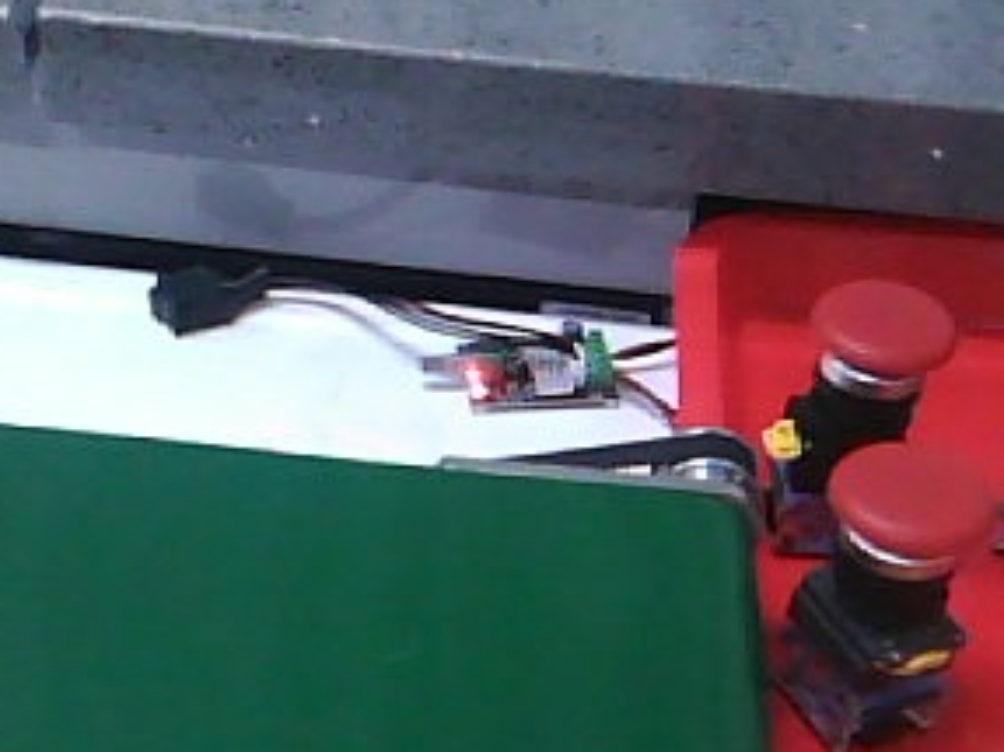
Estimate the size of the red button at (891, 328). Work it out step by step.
True size ≈ 3.5 cm
Edges: (816, 328), (953, 328)
Size in the image = 953 − 816 = 137 px
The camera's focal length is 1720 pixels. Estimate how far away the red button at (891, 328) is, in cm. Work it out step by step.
Depth = focal length × true size / size in the image = 1720 × 3.5 / 137 = 43.9 cm
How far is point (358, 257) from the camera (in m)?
0.608
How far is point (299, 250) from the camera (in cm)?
60.9
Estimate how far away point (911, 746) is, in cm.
44.6
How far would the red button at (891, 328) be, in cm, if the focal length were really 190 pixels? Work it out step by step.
Depth = focal length × true size / size in the image = 190 × 3.5 / 137 = 4.9 cm
